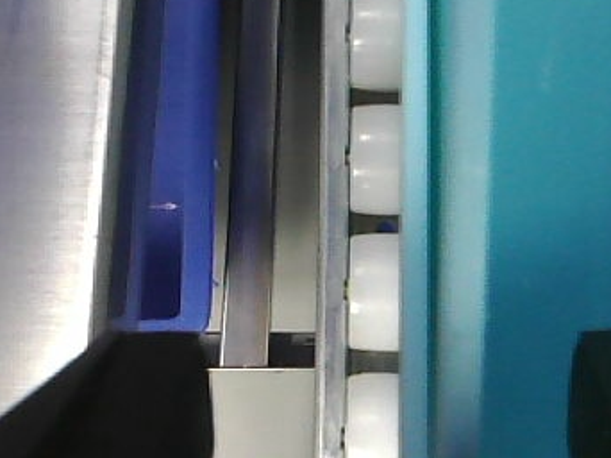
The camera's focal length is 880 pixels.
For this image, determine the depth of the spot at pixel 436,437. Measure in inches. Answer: 5.1in.
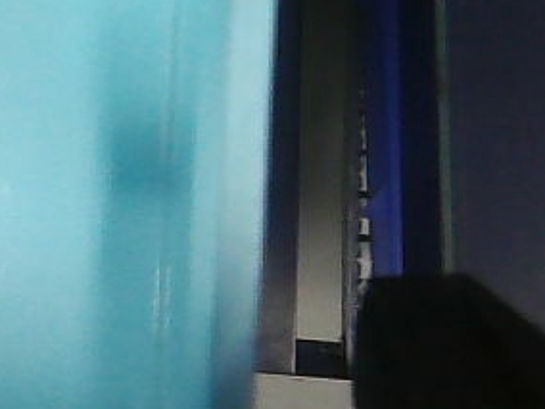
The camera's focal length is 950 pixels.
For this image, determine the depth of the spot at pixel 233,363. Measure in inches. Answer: 6.2in.
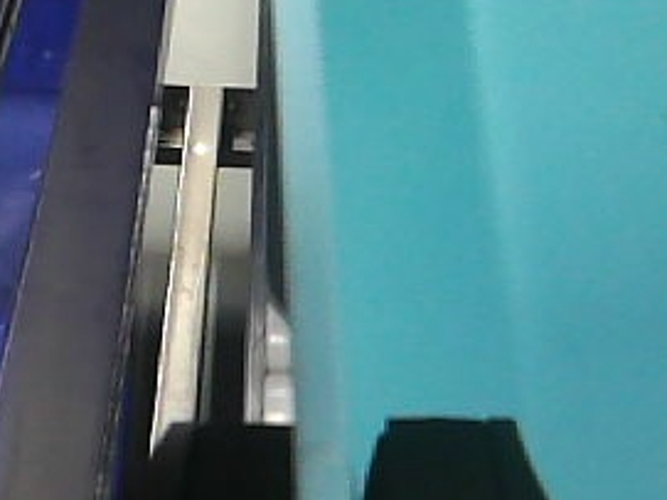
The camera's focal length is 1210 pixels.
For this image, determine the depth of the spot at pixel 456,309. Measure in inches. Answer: 9.1in.
